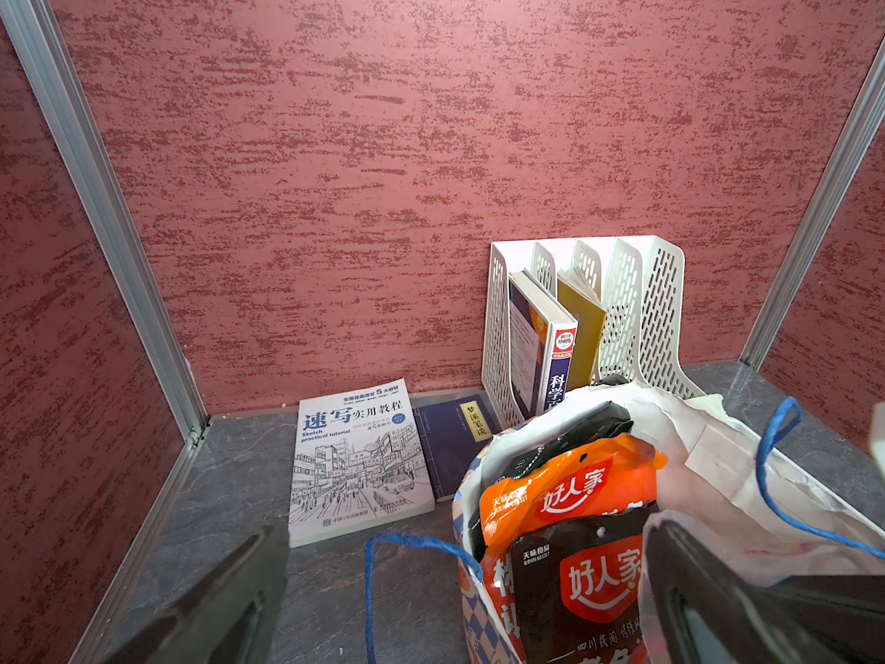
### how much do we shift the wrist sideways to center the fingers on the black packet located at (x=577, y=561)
0.090 m to the right

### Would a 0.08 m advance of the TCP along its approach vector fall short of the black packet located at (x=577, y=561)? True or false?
True

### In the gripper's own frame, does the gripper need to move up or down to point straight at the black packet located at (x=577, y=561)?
Down

